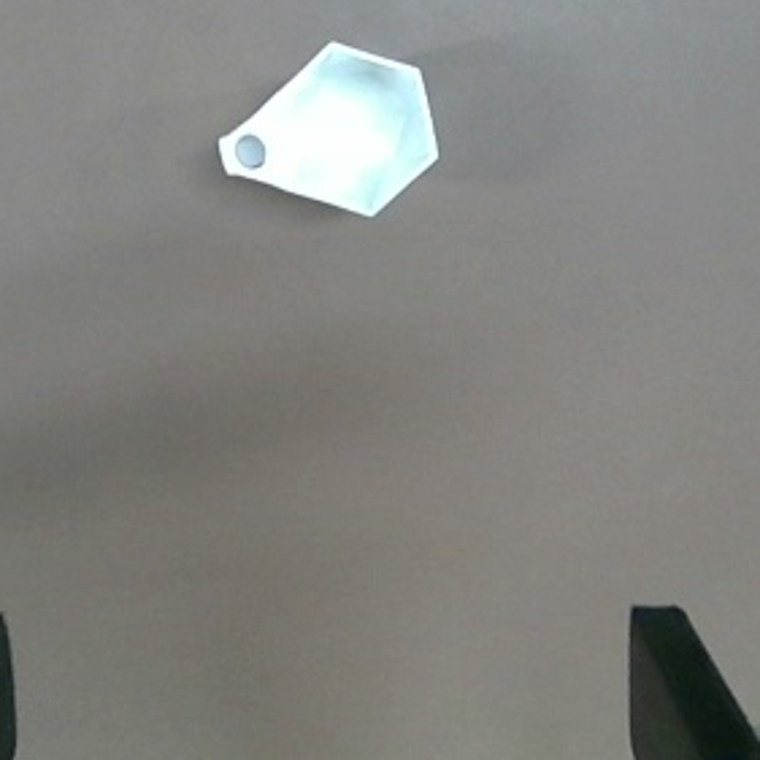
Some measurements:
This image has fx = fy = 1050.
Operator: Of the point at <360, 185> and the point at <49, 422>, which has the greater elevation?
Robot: point at <360, 185>
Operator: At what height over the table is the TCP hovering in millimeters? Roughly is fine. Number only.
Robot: 466
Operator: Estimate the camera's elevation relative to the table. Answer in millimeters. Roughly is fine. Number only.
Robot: 616
